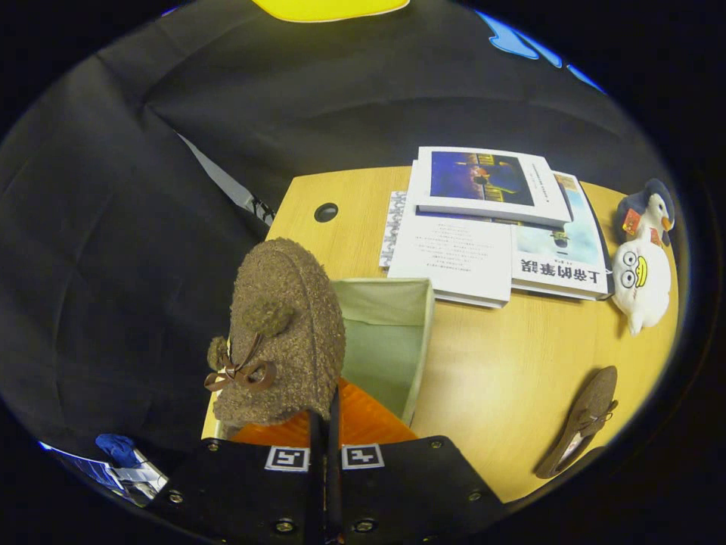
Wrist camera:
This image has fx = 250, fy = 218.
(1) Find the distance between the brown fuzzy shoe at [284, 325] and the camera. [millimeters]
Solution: Approx. 114 mm.
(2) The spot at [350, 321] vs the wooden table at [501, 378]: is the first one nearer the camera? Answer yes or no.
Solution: No.
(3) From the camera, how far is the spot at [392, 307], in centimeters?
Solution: Approx. 29.2 cm.
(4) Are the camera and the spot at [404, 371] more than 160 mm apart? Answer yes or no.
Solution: Yes.
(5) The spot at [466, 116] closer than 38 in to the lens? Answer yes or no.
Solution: Yes.
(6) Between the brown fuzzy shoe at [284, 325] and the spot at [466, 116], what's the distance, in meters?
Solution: Approx. 0.579 m.
